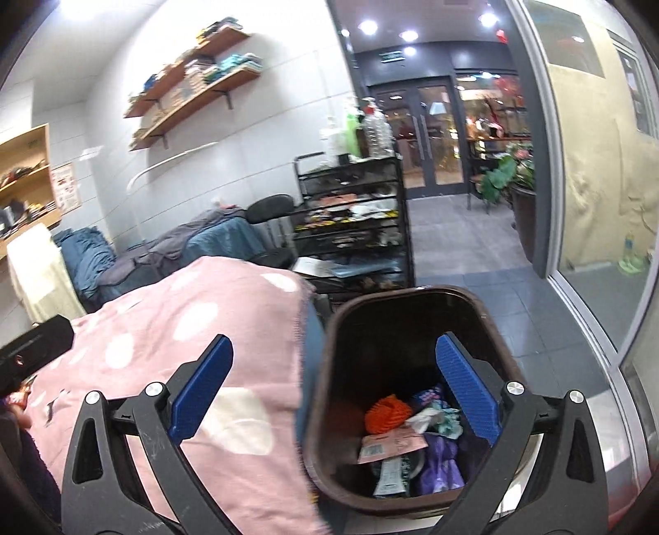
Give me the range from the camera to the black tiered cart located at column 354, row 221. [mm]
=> 706 mm
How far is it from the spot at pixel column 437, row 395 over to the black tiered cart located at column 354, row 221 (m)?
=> 0.496 m
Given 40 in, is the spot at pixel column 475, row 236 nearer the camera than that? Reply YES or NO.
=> NO
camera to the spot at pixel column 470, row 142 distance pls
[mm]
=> 3292 mm
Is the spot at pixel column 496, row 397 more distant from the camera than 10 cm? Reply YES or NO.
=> NO
